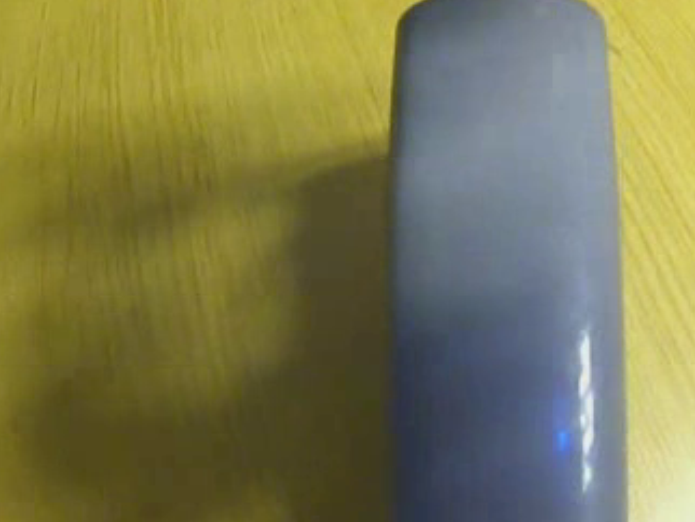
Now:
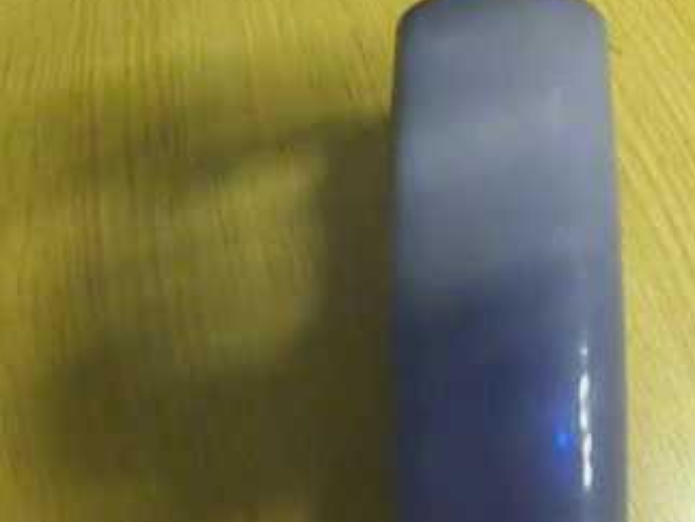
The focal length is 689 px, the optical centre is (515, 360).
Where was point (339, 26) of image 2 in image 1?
[351, 68]
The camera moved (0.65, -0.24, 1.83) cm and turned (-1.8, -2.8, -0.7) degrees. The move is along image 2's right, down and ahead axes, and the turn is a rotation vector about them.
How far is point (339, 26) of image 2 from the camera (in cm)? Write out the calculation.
Same point in image 1: (351, 68)
Lens distortion: too large to triangulate
Estimated depth ≈ 16.1 cm
